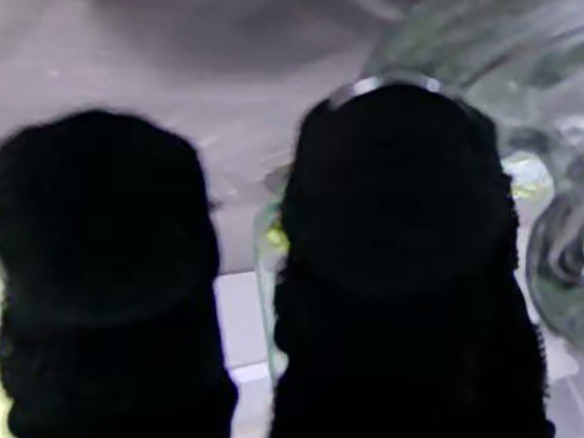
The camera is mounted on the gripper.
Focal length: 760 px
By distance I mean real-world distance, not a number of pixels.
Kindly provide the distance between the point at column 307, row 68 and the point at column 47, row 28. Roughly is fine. 42 mm
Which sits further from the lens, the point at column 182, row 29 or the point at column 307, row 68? the point at column 307, row 68
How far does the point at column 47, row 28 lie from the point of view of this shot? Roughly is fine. 98 mm
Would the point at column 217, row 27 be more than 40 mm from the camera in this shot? yes
